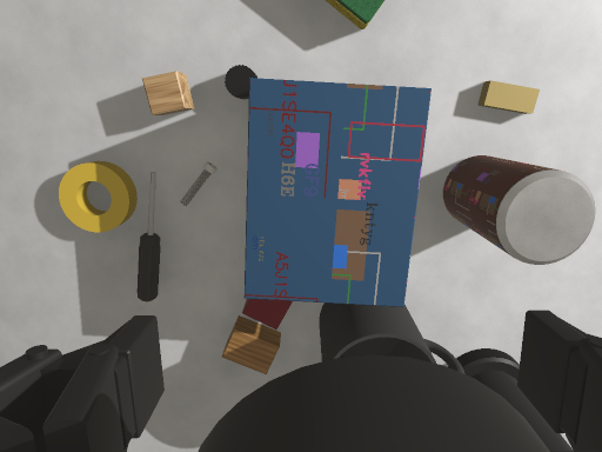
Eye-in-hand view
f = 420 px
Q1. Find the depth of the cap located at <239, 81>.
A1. 13.9 inches

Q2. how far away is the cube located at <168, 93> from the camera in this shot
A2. 13.7 inches

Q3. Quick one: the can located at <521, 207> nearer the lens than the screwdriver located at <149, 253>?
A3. yes

